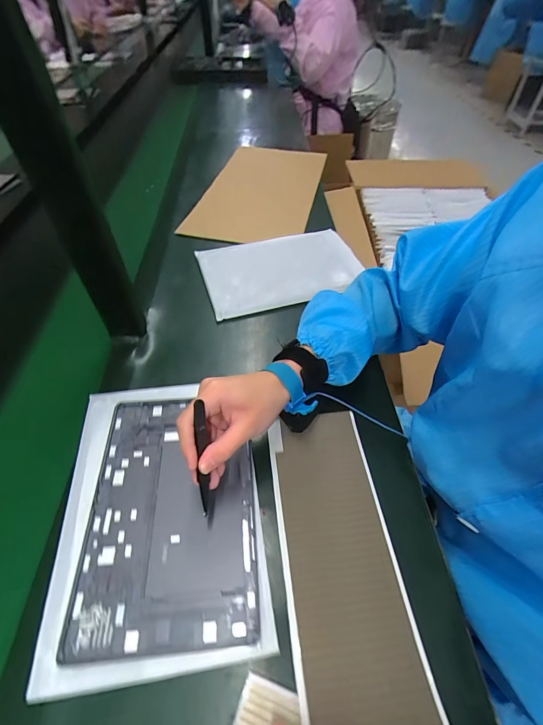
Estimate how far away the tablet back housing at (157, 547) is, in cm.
37.2
